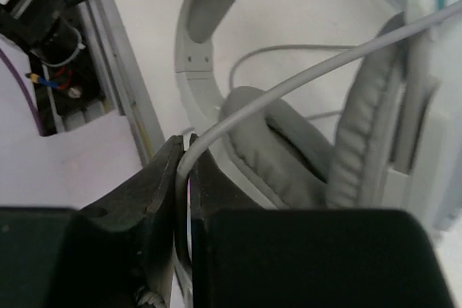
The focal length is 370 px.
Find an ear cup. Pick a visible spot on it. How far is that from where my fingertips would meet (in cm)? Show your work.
Where the fingertips would meet: pixel (186, 144), depth ≈ 14.9 cm
Ear cup: pixel (365, 130), depth ≈ 15.7 cm
Ahead = object depth - fingertip depth = 15.7 - 14.9 = 0.8 cm
Right of the fingertips ≈ 7.5 cm
Down from the fingertips ≈ -0.5 cm
Straight-line distance = √(ahead² + right² + down²) = √(0.8² + 7.5² + (-0.5)²) = 7.6 cm
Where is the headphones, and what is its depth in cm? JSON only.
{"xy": [417, 128], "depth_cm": 14.5}
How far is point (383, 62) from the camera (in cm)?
15.3
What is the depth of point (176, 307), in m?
0.09
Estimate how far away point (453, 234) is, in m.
0.33
